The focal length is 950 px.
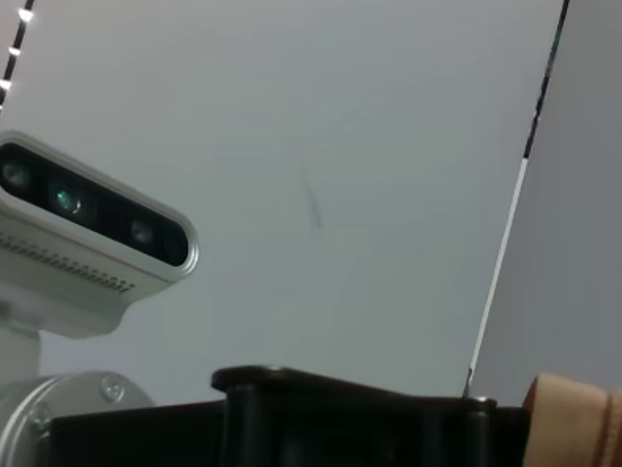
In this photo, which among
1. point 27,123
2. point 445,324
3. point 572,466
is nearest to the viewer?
point 572,466

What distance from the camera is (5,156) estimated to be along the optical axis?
0.270m

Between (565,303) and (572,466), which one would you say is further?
(565,303)

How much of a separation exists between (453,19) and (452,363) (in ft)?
0.935

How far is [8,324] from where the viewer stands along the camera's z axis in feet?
0.956

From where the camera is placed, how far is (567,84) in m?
0.818

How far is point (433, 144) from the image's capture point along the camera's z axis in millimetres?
790

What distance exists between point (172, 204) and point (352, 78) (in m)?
0.177

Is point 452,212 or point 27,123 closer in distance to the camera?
point 27,123

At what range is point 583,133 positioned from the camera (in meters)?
0.786

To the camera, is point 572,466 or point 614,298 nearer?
point 572,466

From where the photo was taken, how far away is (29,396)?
0.243 m

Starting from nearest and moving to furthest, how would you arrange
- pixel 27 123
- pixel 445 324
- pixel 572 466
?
pixel 572 466 < pixel 27 123 < pixel 445 324

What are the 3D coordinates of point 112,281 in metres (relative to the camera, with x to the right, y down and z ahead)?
(-0.063, 0.015, 0.305)

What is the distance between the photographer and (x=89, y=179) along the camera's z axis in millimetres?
292

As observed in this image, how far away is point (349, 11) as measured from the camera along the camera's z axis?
76.2cm

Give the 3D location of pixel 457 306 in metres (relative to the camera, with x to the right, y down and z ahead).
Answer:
(0.123, 0.062, 0.798)

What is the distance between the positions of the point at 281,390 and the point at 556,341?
1.943ft

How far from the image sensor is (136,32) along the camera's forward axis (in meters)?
0.703

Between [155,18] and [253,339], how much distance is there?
249 millimetres

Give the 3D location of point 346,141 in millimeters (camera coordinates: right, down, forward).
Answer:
(28, -73, 762)

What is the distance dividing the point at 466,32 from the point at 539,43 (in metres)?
0.071

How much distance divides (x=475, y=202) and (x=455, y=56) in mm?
122
